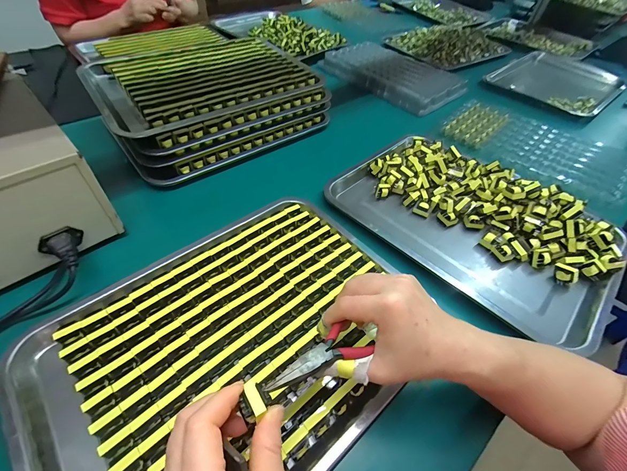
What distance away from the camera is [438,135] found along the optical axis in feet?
2.154

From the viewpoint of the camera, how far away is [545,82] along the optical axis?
1026 millimetres

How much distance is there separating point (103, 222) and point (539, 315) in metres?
0.558

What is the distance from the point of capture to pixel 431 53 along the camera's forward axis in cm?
91.0

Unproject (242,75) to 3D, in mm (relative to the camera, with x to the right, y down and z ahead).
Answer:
(-139, -310, 581)

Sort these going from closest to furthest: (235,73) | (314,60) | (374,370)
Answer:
(374,370), (235,73), (314,60)

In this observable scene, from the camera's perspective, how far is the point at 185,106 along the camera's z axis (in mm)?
478

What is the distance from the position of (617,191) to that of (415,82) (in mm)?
461

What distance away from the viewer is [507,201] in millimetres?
445

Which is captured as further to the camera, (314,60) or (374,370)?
(314,60)

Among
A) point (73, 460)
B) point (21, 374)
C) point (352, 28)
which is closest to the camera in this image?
point (73, 460)

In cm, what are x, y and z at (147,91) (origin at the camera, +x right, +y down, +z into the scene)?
(-28.0, -24.3, 50.4)

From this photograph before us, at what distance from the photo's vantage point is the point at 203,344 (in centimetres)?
30.6

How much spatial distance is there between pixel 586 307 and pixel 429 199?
0.241m

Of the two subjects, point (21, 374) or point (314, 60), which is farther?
point (314, 60)

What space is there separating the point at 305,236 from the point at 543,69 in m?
1.121

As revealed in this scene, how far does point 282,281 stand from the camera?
0.363 meters

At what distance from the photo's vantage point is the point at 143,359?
11.73 inches

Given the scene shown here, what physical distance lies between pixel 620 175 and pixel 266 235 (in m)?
0.634

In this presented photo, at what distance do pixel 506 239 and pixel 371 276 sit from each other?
0.940 feet

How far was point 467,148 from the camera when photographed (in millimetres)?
620

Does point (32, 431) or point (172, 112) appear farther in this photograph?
point (172, 112)

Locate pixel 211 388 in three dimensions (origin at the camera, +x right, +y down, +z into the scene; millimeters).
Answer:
(-95, 143, 280)
